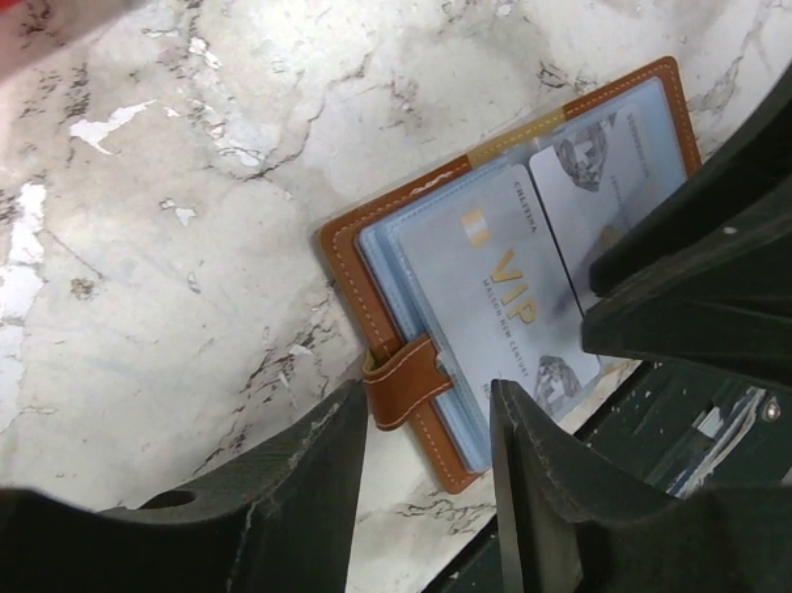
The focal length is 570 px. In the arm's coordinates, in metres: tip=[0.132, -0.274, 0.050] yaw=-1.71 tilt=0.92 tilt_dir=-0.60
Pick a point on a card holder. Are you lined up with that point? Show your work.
Card holder: at (409, 380)
Going straight down, the gripper lands at: (389, 377)
Error right in the picture ≈ 0.006 m
Error up in the picture ≈ -0.002 m
Picture right, in the arm's axes = (cos(yaw), sin(yaw)) = (cos(-1.71), sin(-1.71)) = (-0.139, -0.990)
Picture up, in the arm's axes = (-sin(yaw), cos(yaw)) = (0.990, -0.139)
Move = error right * picture right + error up * picture up = 0.006 * (-0.139, -0.990) + (-0.002) * (0.990, -0.139) = (-0.003, -0.006) m
Target = tip + move = (0.132, -0.274) + (-0.003, -0.006) = (0.129, -0.280) m
Distance to move = sqrt((-0.003)^2 + (-0.006)^2) = 0.007 m
Lined up (within 0.02 m)? 0.007 < 0.02, so yes
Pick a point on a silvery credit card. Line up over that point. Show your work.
Silvery credit card: at (478, 248)
Going straight down, the gripper lands at: (389, 377)
Error right in the picture ≈ 0.032 m
Error up in the picture ≈ 0.039 m
Picture right, in the arm's axes = (cos(yaw), sin(yaw)) = (cos(-1.71), sin(-1.71)) = (-0.139, -0.990)
Picture up, in the arm's axes = (-sin(yaw), cos(yaw)) = (0.990, -0.139)
Move = error right * picture right + error up * picture up = 0.032 * (-0.139, -0.990) + 0.039 * (0.990, -0.139) = (0.034, -0.037) m
Target = tip + move = (0.132, -0.274) + (0.034, -0.037) = (0.166, -0.311) m
Distance to move = sqrt(0.034^2 + (-0.037)^2) = 0.050 m
Lined up before moving (within 0.02 m)? 0.050 >= 0.02, so no
